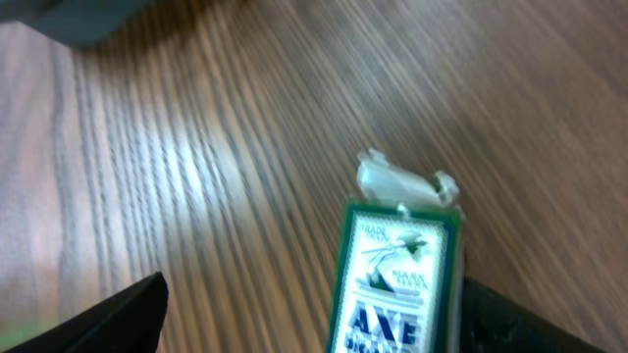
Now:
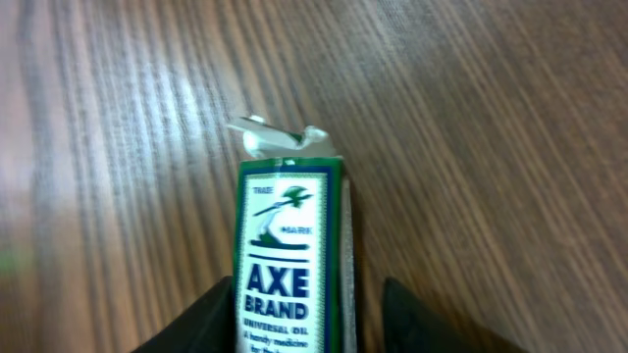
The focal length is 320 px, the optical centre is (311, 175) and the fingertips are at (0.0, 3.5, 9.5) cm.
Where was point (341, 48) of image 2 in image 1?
[325, 131]
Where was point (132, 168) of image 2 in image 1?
[147, 245]
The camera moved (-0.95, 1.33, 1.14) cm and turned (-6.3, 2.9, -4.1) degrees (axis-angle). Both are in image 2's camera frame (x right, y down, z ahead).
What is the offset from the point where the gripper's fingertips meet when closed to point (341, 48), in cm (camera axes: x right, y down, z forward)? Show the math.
Same point in image 1: (325, 131)
Lens distortion: small
Without the rotation = (325, 131) rotated by (6.3, -2.9, 4.1) degrees = (313, 95)
Disparity in y = 95 - 48 = 47 px
Pixels from centre = 95 - 175 = -80 px
Depth = (focal length · move down - pixels from centre · move ahead) / disparity = (320 · 1.33 - (-80) · 1.14) / 47 = (425.6 - (-91.2)) / 47 = 516.8 / 47 = 11.0 cm
Right of the camera = (x - centre x) · depth / focal length = (341 - 311) · 11.0 / 320 = 1.0 cm
Down from the camera = (y - centre y) · depth / focal length = (48 - 175) · 11.0 / 320 = -4.4 cm
Offset = (right, down, depth) - fingertips = (1.0, -4.4, 11.0) - (0.0, 3.5, 9.5) = (1.0, -7.9, 1.5) cm
Would the fingertips close on that exact spot? no
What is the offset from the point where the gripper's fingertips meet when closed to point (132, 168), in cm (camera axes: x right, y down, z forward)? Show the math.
Same point in image 1: (147, 245)
Lens distortion: small
Without the rotation = (147, 245) rotated by (6.3, -2.9, 4.1) degrees = (125, 198)
Disparity in y = 198 - 168 = 30 px
Pixels from centre = 198 - 175 = 23 px
Depth = (focal length · move down - pixels from centre · move ahead) / disparity = (320 · 1.33 - 23 · 1.14) / 30 = (425.6 - 26.22) / 30 = 399.38 / 30 = 13.3 cm
Right of the camera = (x - centre x) · depth / focal length = (132 - 311) · 13.3 / 320 = -7.4 cm
Down from the camera = (y - centre y) · depth / focal length = (168 - 175) · 13.3 / 320 = -0.3 cm
Offset = (right, down, depth) - fingertips = (-7.4, -0.3, 13.3) - (0.0, 3.5, 9.5) = (-7.4, -3.8, 3.8) cm
Would the fingertips close on that exact spot? no
